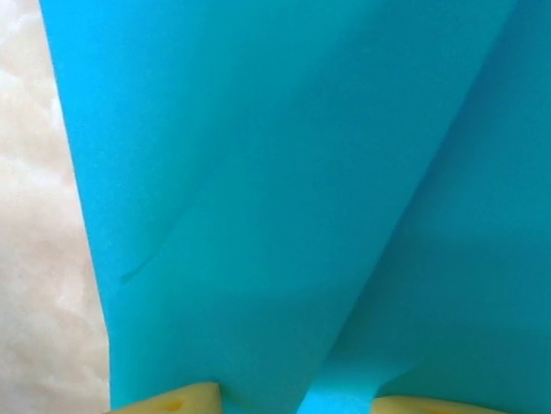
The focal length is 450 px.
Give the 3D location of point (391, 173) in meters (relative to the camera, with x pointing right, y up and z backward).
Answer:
(0.016, 0.005, -0.063)

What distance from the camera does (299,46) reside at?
0.208 feet

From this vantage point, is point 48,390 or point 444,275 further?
point 48,390

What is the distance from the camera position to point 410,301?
0.07 m

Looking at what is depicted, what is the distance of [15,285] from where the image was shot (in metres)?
0.10

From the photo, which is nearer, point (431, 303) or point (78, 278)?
point (431, 303)

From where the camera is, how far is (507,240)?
62 millimetres

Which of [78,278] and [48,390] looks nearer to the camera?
[78,278]

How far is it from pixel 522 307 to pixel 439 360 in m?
0.02

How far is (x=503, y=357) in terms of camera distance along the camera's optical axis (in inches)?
2.65

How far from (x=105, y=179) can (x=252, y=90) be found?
1.30 inches

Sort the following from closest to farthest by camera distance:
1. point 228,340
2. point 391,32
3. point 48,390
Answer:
point 391,32, point 228,340, point 48,390

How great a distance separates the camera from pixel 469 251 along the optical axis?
6.4 centimetres

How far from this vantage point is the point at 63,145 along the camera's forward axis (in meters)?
0.08

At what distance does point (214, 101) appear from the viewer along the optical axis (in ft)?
0.23

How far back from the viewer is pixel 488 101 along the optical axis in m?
0.06

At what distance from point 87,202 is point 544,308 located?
7.9cm

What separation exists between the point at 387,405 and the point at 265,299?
29mm

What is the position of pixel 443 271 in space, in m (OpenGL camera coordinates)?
(0.025, -0.010, -0.065)

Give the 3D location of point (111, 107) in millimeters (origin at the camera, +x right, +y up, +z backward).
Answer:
(-27, 16, -77)

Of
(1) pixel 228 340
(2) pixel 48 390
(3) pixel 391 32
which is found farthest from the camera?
(2) pixel 48 390

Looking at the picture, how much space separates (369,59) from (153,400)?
67 millimetres
